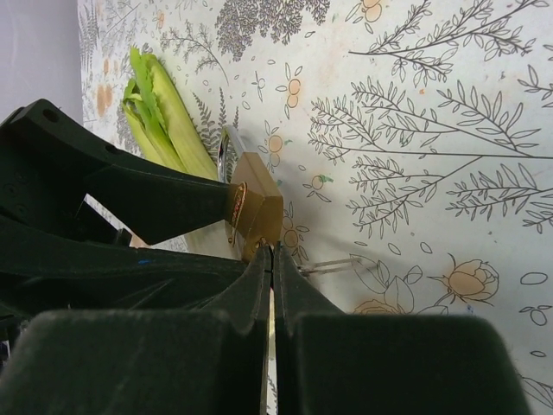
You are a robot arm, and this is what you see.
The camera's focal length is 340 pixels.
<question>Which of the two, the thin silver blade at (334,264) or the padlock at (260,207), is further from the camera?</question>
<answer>the thin silver blade</answer>
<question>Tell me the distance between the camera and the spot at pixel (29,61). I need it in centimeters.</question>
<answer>56.3 centimetres</answer>
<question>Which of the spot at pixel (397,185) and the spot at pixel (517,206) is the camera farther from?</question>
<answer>the spot at pixel (397,185)</answer>
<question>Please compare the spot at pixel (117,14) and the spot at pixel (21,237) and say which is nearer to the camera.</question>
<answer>the spot at pixel (21,237)</answer>
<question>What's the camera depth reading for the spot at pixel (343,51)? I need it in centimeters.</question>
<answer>17.1 centimetres</answer>
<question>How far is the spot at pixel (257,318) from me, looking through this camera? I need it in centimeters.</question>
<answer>7.4 centimetres</answer>
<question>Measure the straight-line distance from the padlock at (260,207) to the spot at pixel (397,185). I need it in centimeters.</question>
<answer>6.4 centimetres</answer>
